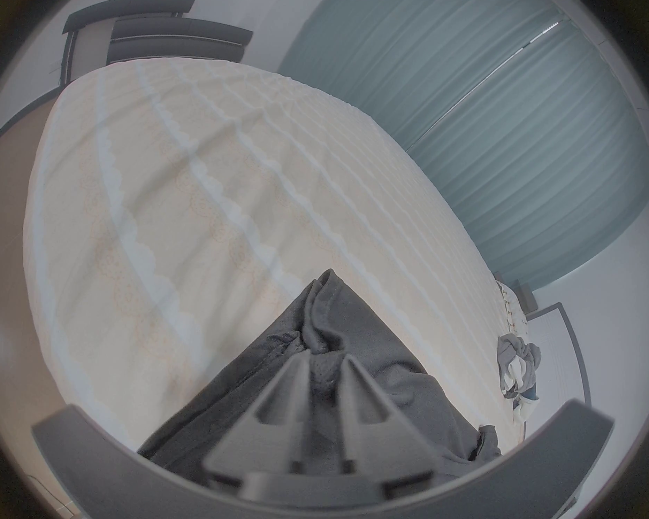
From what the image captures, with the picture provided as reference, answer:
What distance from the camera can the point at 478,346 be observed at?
1.015ft

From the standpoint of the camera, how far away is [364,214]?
25.2 centimetres

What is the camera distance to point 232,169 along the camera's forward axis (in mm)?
155

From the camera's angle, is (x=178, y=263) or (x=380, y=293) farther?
(x=380, y=293)

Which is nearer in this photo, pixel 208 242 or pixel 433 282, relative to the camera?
pixel 208 242

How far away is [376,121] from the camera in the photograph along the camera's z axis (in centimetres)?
125.5

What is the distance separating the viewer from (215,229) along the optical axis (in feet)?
0.397

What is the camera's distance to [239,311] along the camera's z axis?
107mm

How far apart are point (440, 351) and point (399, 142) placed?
1565 millimetres

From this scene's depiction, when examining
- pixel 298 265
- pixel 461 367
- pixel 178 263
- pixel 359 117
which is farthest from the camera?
pixel 359 117

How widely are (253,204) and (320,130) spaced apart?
0.950 ft

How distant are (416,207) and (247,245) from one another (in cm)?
44.4

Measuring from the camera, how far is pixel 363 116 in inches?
31.89

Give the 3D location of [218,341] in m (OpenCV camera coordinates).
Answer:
(-0.062, 0.048, 0.091)

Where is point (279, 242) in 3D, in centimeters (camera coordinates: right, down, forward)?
(-3.8, -1.4, 14.9)

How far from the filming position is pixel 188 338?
0.082m

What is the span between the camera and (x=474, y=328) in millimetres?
331

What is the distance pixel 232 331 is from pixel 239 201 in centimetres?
10.6

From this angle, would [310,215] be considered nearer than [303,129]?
Yes

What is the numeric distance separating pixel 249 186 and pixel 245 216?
0.126 ft

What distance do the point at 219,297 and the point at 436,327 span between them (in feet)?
0.902

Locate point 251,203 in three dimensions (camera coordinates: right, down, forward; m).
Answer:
(-0.064, -0.049, 0.150)

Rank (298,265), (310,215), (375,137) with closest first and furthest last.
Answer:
(298,265), (310,215), (375,137)
